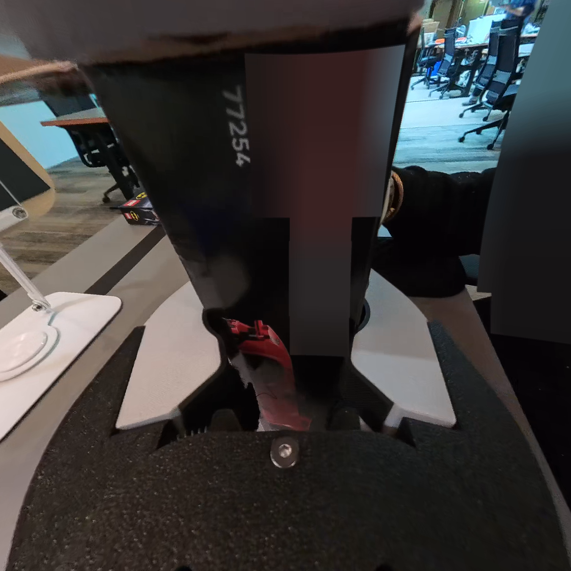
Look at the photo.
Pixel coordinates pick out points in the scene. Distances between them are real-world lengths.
pixel column 79, row 434 → pixel column 52, row 222 length - 330.0 centimeters
depth reading for pixel column 445, row 99 - 434.6 centimeters
pixel column 382, row 258 compared to pixel column 79, row 434, nearer - pixel column 79, row 434
nearest pick (pixel column 231, row 56, pixel column 237, row 379) - pixel column 231, row 56
range to pixel column 92, row 128 - 191.8 centimeters
camera depth of pixel column 52, row 222 - 237.0 centimeters
